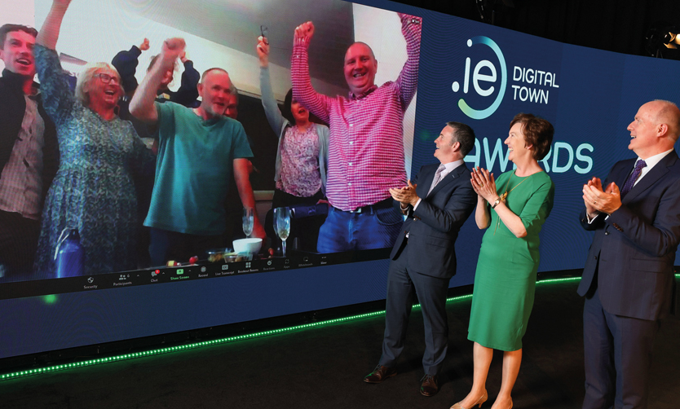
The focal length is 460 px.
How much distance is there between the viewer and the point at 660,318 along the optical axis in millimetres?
2085

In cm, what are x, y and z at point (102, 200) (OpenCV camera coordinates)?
(-150, -3, 292)

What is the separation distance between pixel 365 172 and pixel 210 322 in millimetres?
1744

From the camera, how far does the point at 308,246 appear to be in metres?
3.80

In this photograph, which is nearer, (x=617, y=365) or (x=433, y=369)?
(x=617, y=365)

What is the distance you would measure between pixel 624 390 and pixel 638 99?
16.0 feet

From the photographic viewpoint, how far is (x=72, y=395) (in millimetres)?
2621

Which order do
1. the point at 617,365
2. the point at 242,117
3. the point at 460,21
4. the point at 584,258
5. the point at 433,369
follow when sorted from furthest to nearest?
the point at 584,258 > the point at 460,21 > the point at 242,117 > the point at 433,369 > the point at 617,365

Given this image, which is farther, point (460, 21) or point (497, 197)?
point (460, 21)

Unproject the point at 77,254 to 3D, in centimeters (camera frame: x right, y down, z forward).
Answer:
(-164, 31, 288)

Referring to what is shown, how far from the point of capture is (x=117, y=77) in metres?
2.90

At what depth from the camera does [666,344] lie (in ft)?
12.3

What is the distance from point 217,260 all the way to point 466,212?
72.2 inches

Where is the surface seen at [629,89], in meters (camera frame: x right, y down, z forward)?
(3.59, -1.43, 5.70)

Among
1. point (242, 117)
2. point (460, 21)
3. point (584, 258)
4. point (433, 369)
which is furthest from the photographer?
point (584, 258)

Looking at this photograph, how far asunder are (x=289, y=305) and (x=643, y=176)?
2620 mm

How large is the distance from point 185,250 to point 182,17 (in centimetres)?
158

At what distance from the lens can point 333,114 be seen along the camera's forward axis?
151 inches

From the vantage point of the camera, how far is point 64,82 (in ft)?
9.00

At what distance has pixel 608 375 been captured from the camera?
2.29m

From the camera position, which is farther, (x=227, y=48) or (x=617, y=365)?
(x=227, y=48)

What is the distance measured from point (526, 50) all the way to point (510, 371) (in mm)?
3752

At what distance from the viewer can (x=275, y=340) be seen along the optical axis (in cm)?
351
